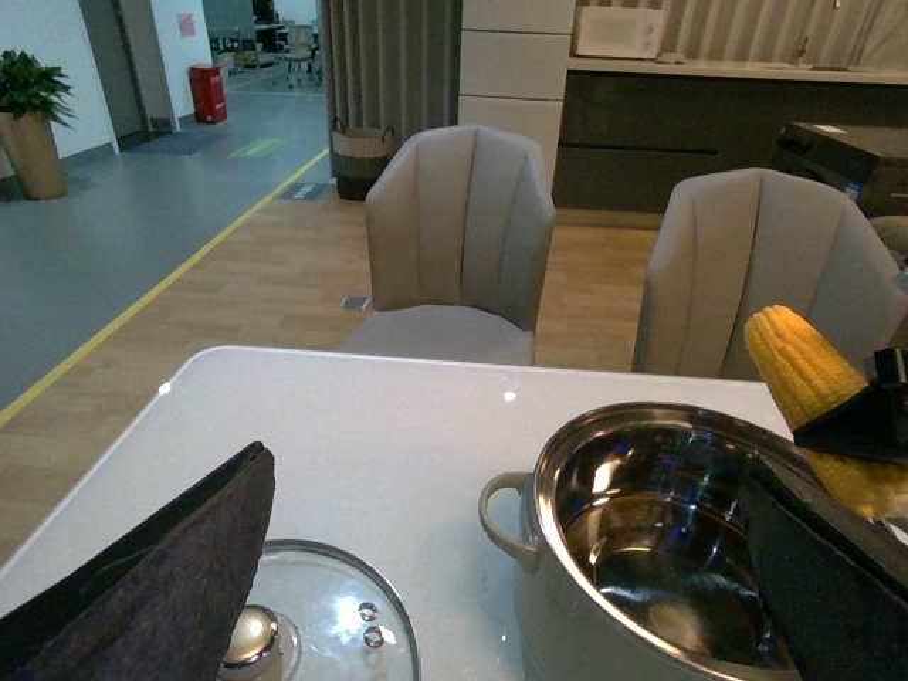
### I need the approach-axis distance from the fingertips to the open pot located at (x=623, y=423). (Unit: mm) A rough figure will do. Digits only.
298

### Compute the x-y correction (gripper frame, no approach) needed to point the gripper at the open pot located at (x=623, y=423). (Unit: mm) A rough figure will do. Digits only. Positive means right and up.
133, -219

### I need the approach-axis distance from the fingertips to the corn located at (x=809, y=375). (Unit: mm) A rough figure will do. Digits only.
193

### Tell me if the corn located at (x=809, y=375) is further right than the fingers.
yep

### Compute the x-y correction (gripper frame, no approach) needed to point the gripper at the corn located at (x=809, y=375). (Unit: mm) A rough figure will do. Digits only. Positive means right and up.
195, -104

